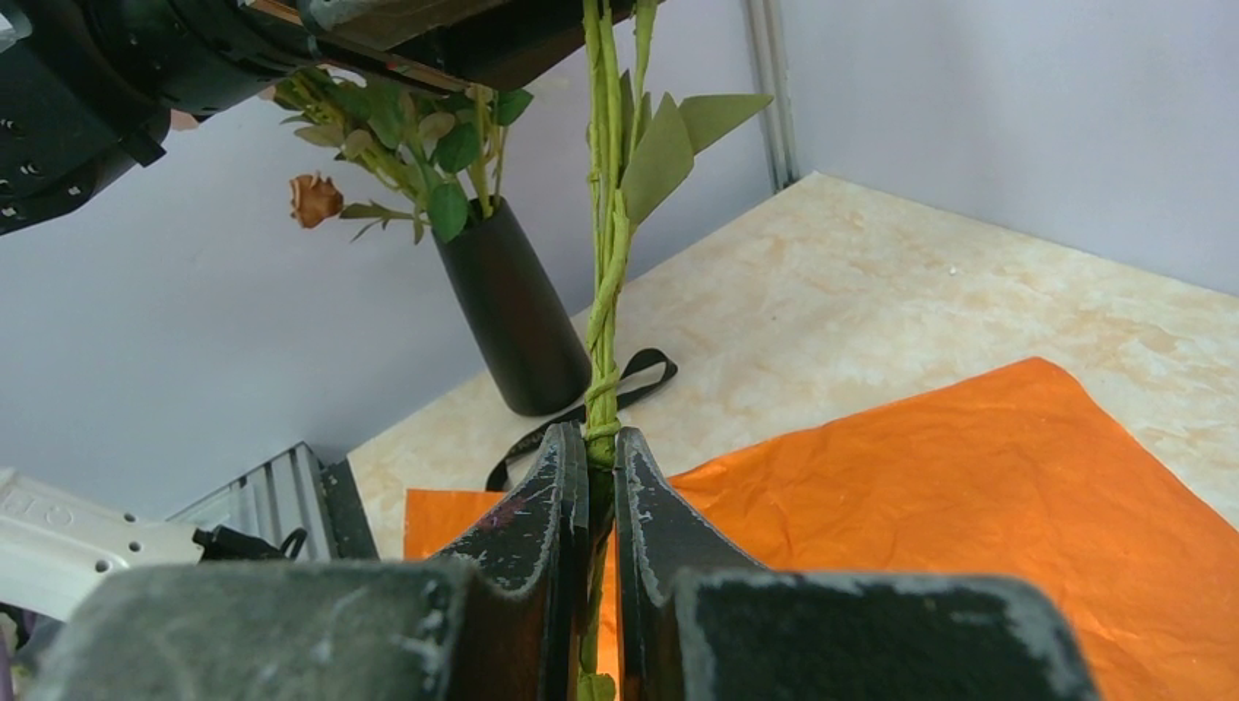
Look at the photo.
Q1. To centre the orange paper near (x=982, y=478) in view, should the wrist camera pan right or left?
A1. right

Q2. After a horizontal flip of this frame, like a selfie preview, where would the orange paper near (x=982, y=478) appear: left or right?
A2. left

